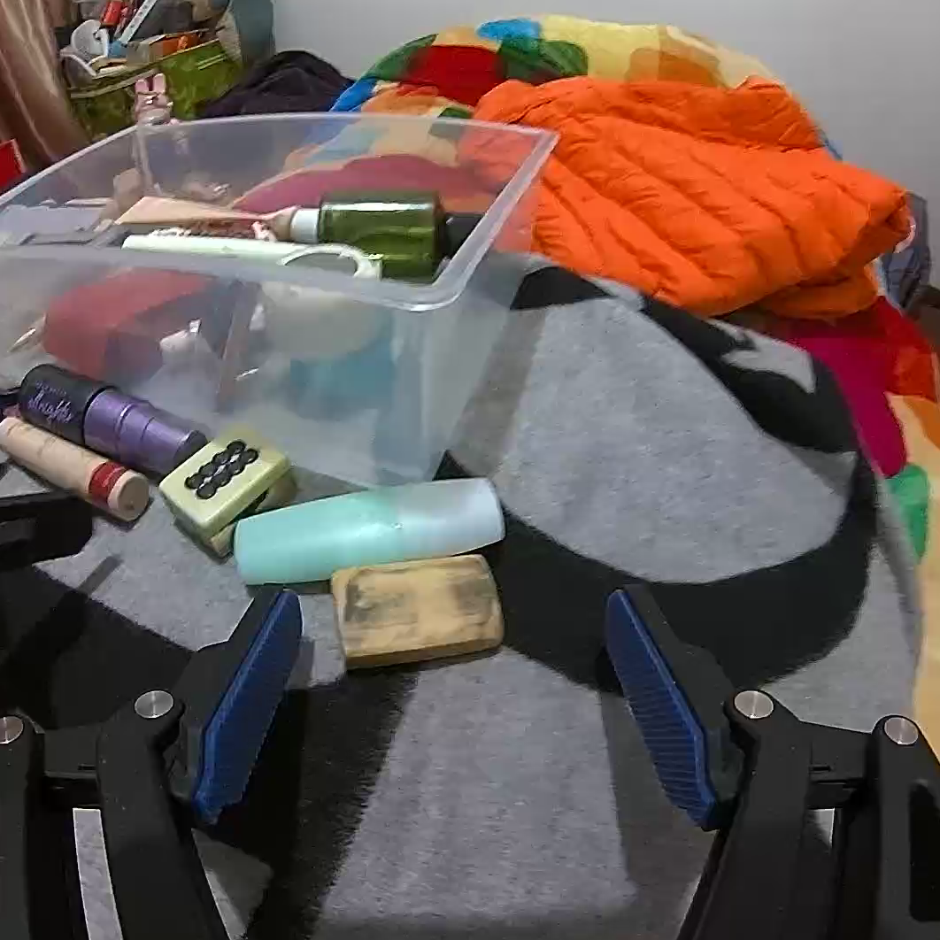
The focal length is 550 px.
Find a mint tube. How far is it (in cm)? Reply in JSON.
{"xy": [372, 532], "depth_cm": 13.8}
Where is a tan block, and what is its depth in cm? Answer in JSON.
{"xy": [417, 609], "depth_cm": 12.8}
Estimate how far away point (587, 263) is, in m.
0.368
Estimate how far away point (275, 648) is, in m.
0.098
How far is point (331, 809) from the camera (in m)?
0.102
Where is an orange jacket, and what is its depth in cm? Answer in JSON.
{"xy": [681, 198], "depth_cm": 38.8}
